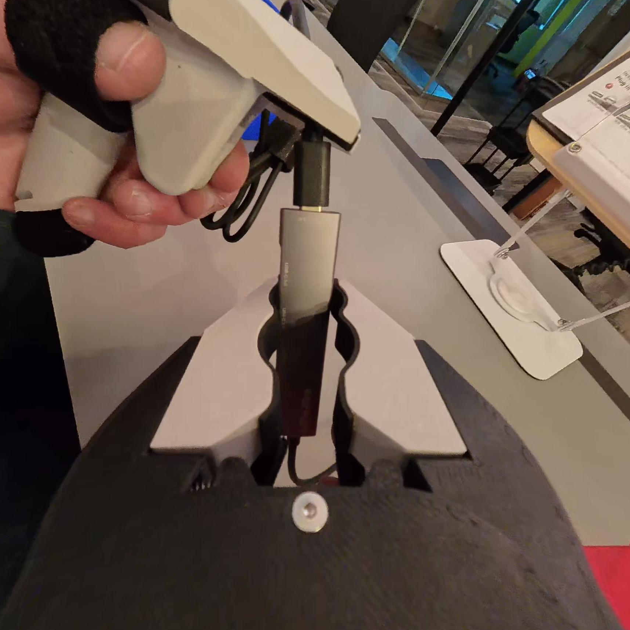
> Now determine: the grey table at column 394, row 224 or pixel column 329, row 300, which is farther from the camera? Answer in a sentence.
Of the grey table at column 394, row 224 and pixel column 329, row 300, the camera is farther from the grey table at column 394, row 224.
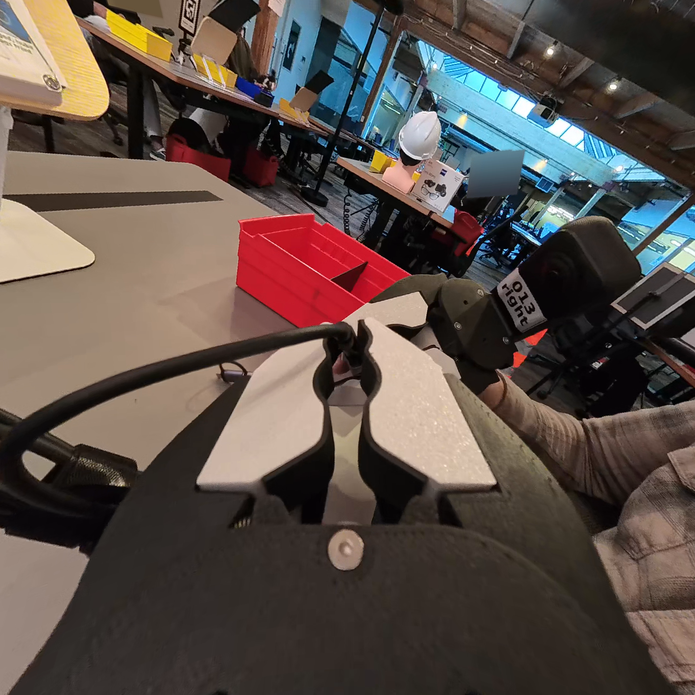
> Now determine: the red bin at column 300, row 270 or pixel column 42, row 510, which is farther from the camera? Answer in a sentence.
Of the red bin at column 300, row 270 and pixel column 42, row 510, the camera is farther from the red bin at column 300, row 270.
